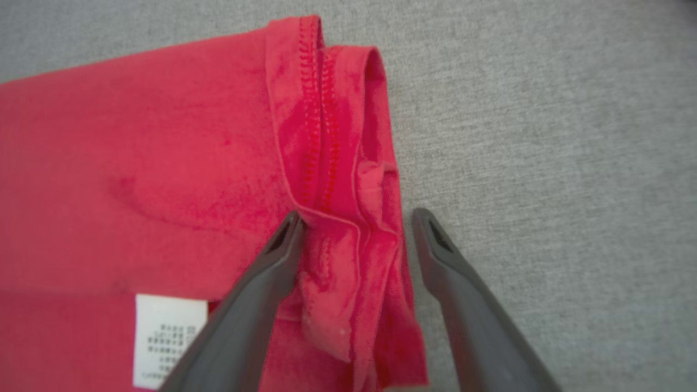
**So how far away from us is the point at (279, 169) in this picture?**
approx. 4.0 in

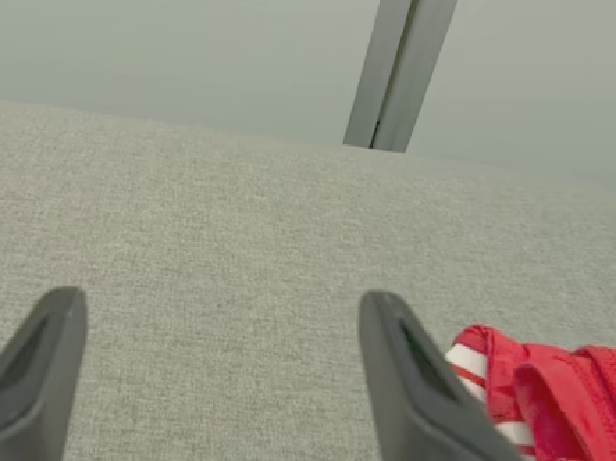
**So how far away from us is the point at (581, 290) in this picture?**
approx. 13.9 in

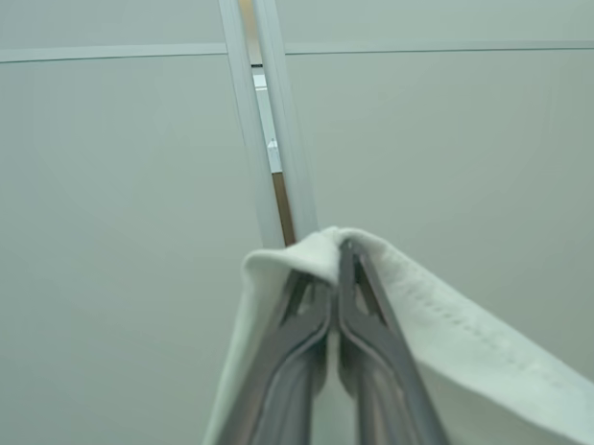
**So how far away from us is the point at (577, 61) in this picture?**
approx. 33.9 in

